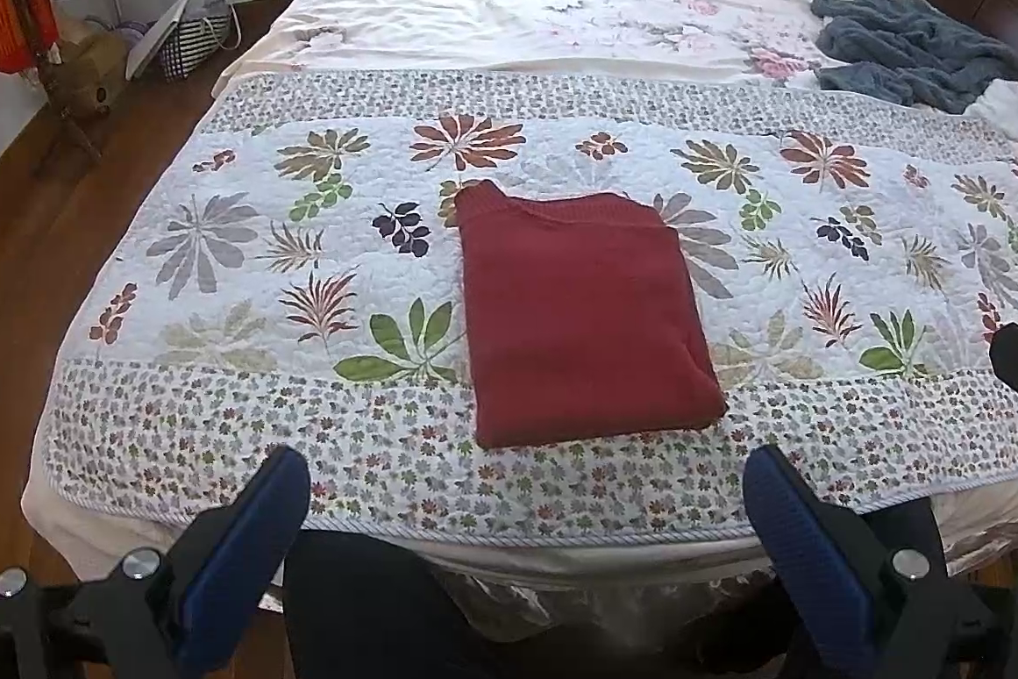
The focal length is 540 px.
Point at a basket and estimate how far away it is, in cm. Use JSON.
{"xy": [200, 38], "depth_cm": 173.7}
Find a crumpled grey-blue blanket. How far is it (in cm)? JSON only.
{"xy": [919, 51], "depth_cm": 97.9}
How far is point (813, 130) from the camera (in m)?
0.838
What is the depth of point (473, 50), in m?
0.965
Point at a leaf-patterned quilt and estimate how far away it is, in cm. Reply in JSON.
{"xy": [261, 432], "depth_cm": 44.7}
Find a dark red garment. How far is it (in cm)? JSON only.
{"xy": [583, 314], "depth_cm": 55.5}
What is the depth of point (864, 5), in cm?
107.9
